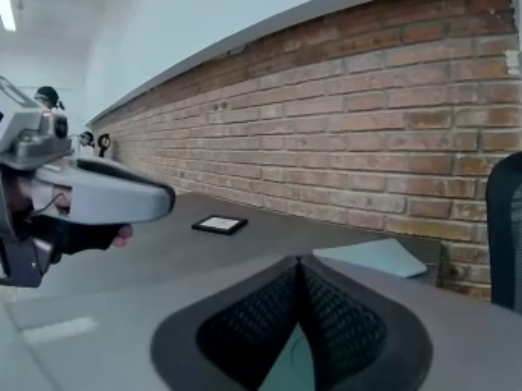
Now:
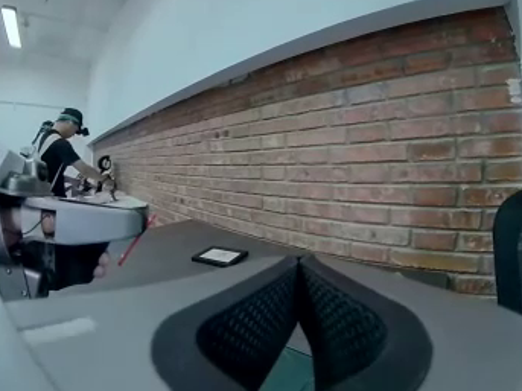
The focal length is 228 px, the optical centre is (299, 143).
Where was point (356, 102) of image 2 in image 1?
[355, 71]
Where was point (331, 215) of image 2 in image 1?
[328, 183]
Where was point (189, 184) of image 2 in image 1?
[189, 158]
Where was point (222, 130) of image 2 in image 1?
[221, 101]
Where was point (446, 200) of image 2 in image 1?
[442, 168]
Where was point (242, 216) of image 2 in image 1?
[242, 187]
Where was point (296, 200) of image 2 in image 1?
[294, 169]
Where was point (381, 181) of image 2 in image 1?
[378, 149]
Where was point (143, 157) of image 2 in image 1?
[142, 133]
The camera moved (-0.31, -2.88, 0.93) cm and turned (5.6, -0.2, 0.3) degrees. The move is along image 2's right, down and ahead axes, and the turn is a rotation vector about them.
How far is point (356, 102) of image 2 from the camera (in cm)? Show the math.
Match in image 1: (355, 71)
Lens distortion: small
With the camera's turn undone = (355, 71) rotated by (-5.6, 0.2, -0.3) degrees = (354, 95)
Parallax in y = 95 − 102 = -7 px, too small to triangulate
Depth by eye ≈ 65.5 cm
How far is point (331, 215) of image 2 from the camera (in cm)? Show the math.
Match in image 1: (328, 183)
Lens distortion: small
With the camera's turn undone = (328, 183) rotated by (-5.6, 0.2, -0.3) degrees = (330, 206)
Parallax in y = 206 − 215 = -9 px, too small to triangulate
Depth by eye ≈ 69.2 cm
